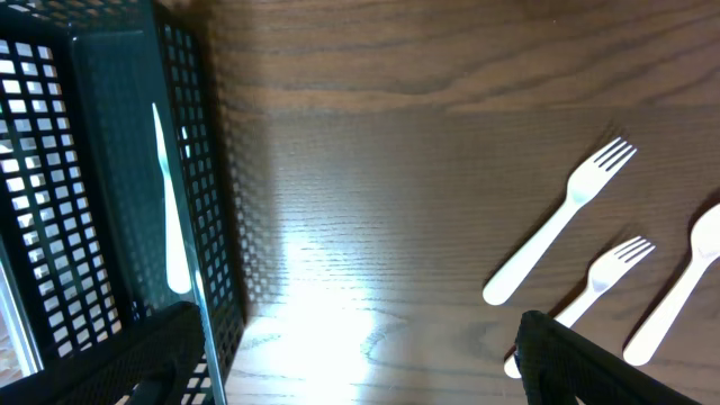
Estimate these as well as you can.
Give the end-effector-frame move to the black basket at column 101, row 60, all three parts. Left by 19.6 cm, up by 5.4 cm, forward by 22.2 cm
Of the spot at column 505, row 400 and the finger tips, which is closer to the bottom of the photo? The spot at column 505, row 400
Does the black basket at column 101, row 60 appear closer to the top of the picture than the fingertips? Yes
